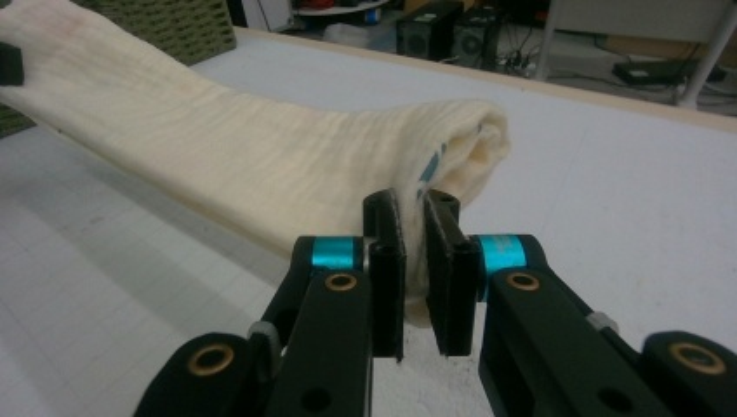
foreground pick, the spot at pixel (x=541, y=72) vs the spot at pixel (x=223, y=289): spot at pixel (x=223, y=289)
distant one of the spot at pixel (x=388, y=87), the spot at pixel (x=576, y=200): spot at pixel (x=388, y=87)
nearer to lens (the spot at pixel (x=520, y=72) / the spot at pixel (x=574, y=96)): spot at pixel (x=574, y=96)
measured distance the spot at pixel (x=388, y=87) to the spot at pixel (x=520, y=72) (millimeters): 1825
the spot at pixel (x=416, y=94) depth from viewpoint (millimeters): 384
